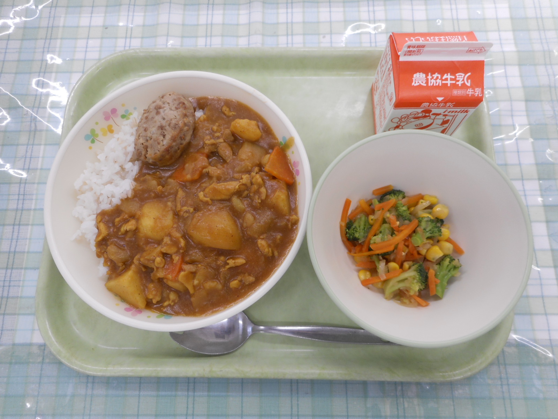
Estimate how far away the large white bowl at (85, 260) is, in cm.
30.0
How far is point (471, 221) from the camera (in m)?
0.255
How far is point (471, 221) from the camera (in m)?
0.255
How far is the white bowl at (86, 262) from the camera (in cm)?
30.0
